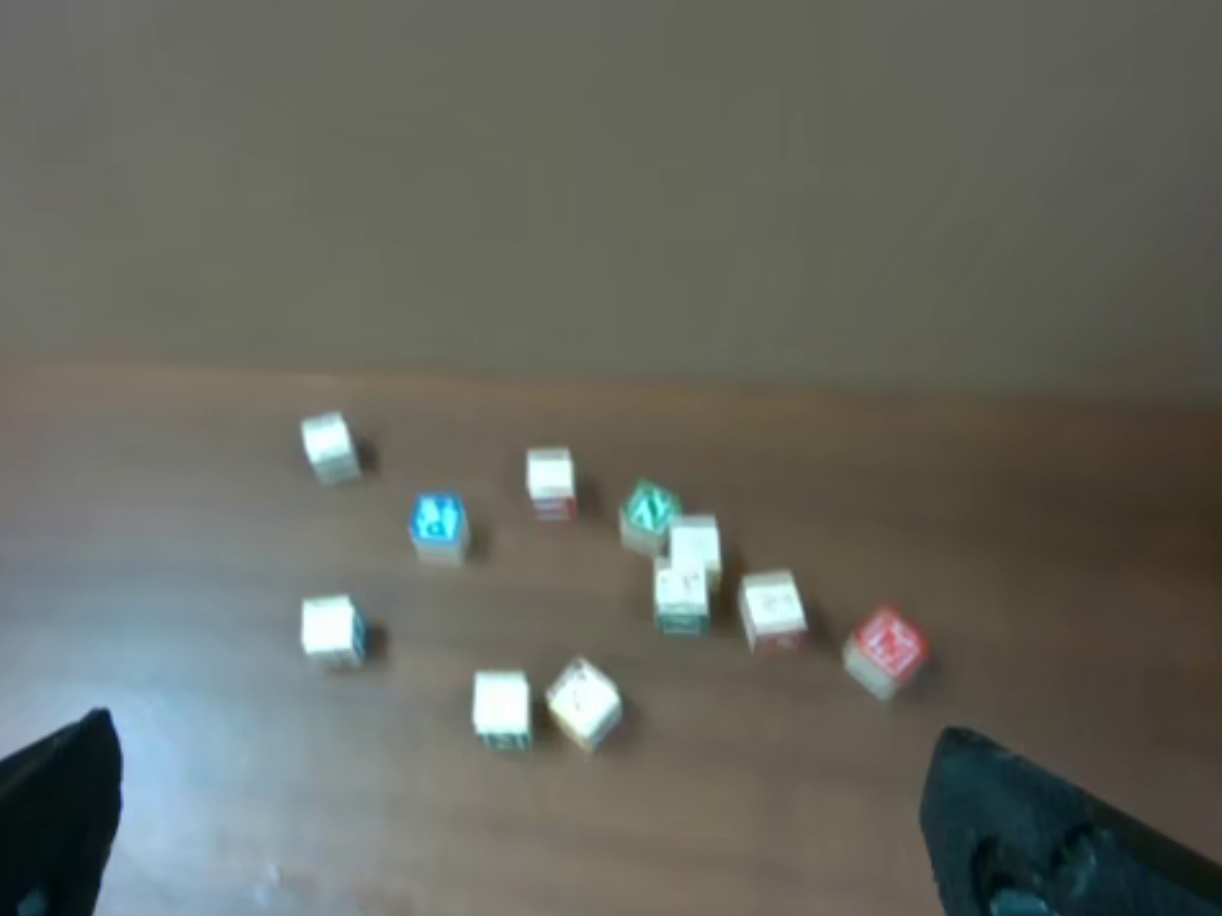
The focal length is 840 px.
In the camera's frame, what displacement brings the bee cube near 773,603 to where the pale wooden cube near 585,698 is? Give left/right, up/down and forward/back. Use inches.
4.4 inches left, then 2.0 inches down, then 0.8 inches back.
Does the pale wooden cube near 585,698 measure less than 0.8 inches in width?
No.
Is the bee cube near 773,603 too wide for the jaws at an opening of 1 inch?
Yes.
